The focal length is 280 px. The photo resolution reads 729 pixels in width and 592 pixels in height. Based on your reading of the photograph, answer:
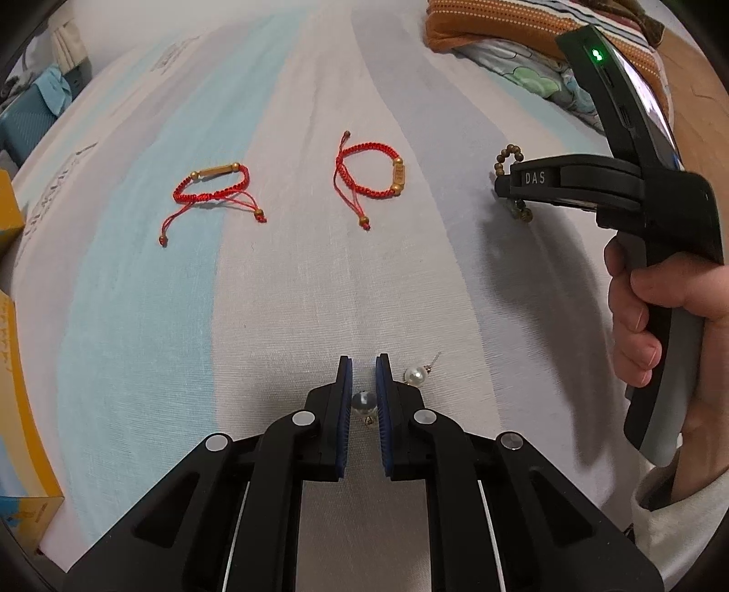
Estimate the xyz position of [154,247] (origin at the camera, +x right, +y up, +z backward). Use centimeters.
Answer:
(-15.1, 3.8, -16.0)

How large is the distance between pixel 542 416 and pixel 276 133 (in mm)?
320

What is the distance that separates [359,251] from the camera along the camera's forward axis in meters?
0.170

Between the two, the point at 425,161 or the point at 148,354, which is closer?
the point at 148,354

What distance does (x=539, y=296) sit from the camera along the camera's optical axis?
171mm

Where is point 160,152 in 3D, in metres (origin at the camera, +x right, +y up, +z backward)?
(-0.223, 0.163, -0.218)

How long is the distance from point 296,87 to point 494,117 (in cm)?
28.1

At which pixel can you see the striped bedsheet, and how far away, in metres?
[318,282], 0.159 metres

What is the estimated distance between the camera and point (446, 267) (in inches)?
6.75

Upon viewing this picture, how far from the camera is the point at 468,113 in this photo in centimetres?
29.8

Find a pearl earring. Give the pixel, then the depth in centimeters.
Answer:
[363,401], 12.8 centimeters

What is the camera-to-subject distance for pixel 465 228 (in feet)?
0.616

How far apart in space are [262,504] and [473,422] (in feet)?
0.405

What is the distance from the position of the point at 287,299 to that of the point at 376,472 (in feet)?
0.340

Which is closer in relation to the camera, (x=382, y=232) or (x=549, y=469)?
(x=549, y=469)

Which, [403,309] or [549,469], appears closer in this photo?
[549,469]

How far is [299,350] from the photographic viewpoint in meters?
0.142

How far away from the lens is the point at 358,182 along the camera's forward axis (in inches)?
7.77

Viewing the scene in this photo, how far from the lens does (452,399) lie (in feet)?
0.451
